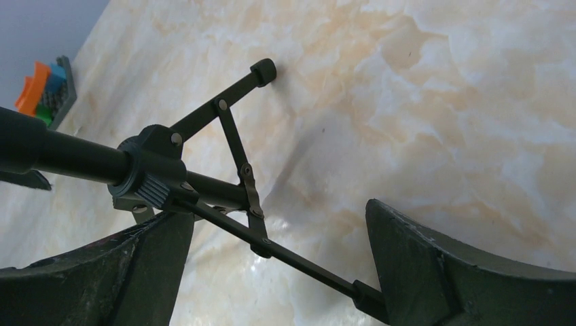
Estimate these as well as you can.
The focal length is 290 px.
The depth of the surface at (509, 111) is one hundred twenty-eight millimetres.
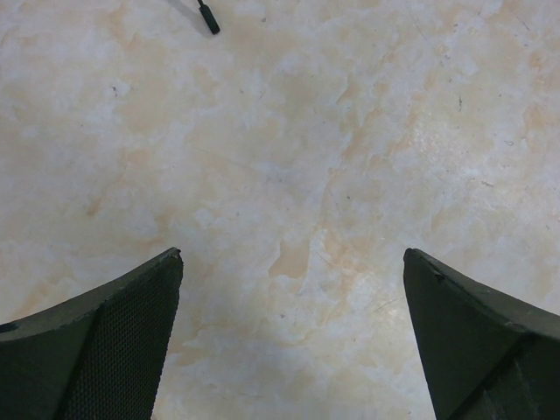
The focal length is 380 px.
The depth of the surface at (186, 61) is three hundred seventeen millimetres.
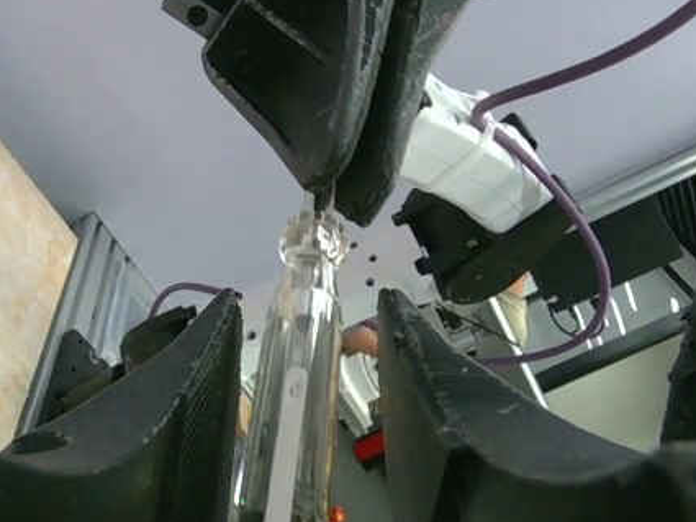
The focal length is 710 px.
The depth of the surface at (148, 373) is one hundred millimetres.
